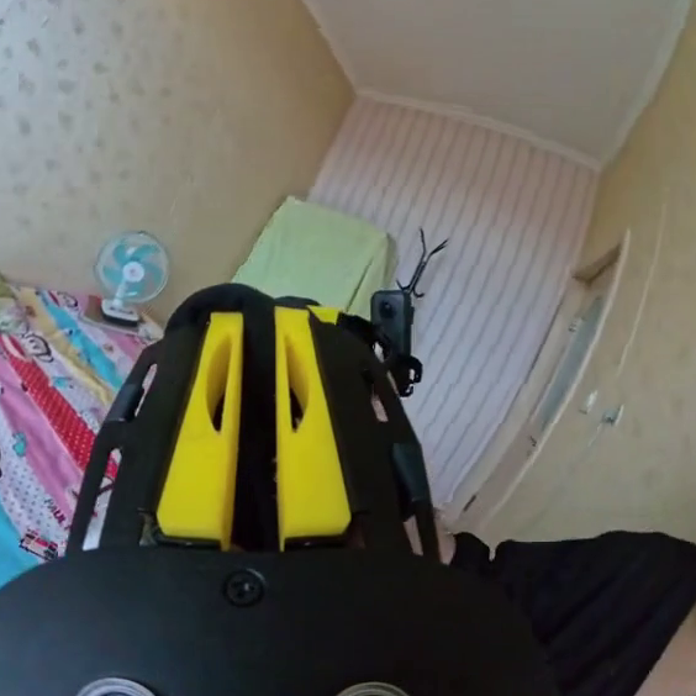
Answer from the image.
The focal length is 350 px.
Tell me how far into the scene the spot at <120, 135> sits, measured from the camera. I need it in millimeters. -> 1084 mm
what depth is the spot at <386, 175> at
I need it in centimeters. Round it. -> 233 cm
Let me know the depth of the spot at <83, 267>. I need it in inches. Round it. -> 49 in
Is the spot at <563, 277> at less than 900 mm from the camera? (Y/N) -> N
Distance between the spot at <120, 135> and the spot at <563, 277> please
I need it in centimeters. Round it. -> 264 cm
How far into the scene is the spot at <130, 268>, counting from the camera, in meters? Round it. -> 1.25 m
